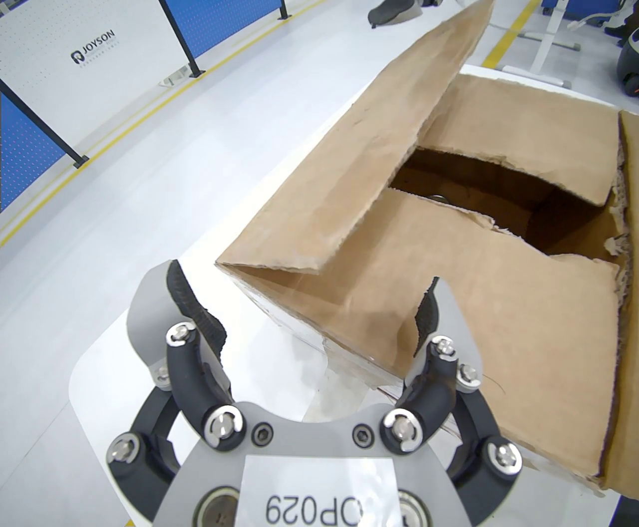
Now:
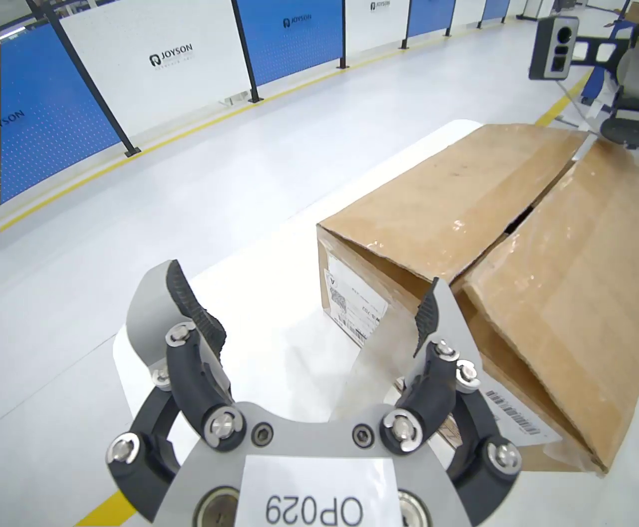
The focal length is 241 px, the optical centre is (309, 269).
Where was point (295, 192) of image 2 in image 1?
[257, 169]
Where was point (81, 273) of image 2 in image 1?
[60, 301]
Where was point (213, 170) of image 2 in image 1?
[167, 162]
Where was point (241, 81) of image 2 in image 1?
[176, 57]
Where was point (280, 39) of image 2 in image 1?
[209, 0]
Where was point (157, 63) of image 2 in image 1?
[80, 59]
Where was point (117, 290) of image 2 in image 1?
[99, 311]
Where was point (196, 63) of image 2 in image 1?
[122, 48]
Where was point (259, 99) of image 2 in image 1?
[201, 71]
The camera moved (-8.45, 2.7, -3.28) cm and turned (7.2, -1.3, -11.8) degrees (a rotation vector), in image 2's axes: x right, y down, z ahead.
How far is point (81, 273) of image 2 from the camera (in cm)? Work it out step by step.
Match in image 1: (60, 301)
Lens distortion: too large to triangulate
Depth by eye ≈ 133.9 cm
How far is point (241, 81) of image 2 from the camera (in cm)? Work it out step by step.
Match in image 1: (176, 57)
Lens distortion: too large to triangulate
Depth by eye ≈ 250.5 cm
